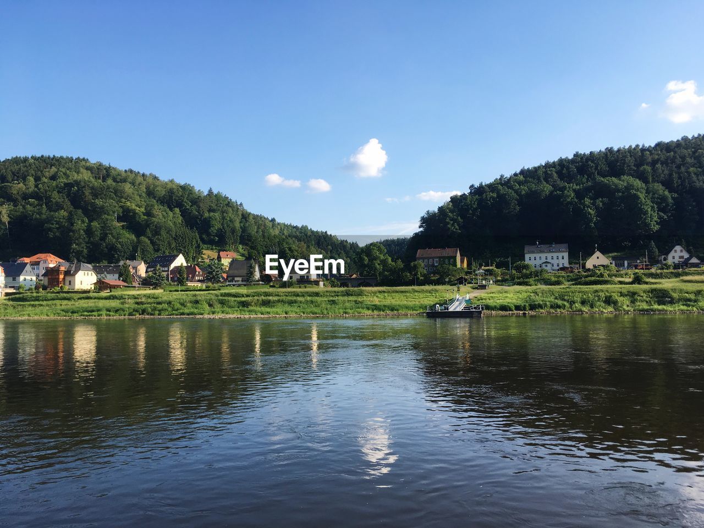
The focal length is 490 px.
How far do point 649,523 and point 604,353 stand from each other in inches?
1012

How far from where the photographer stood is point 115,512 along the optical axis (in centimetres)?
1083

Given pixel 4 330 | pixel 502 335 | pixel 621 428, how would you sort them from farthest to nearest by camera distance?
pixel 4 330 → pixel 502 335 → pixel 621 428

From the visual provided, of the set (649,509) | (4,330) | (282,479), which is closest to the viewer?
(649,509)

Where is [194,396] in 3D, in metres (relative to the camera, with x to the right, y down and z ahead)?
(-7.17, 6.07, 22.48)

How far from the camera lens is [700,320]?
2206 inches

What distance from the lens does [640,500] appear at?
1109cm

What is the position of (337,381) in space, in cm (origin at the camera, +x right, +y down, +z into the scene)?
(-76, 616, 2569)

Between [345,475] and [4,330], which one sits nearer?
[345,475]

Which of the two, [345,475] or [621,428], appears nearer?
[345,475]

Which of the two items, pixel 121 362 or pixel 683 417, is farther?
pixel 121 362

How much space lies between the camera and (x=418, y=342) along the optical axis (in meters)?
42.2

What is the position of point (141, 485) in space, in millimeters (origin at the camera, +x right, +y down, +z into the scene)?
(-5291, 5567, 12344)

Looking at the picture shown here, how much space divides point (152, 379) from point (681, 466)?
24130 millimetres

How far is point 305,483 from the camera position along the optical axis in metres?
12.3

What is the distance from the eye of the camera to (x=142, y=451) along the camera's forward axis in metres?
14.9

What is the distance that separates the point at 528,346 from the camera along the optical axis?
124 ft

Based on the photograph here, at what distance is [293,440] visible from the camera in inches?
623

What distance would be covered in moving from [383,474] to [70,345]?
132 ft

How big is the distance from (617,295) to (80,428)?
7761 cm

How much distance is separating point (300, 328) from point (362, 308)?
2285 cm

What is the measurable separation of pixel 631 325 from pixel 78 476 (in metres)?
54.5

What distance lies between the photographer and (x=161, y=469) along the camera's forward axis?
13.4m
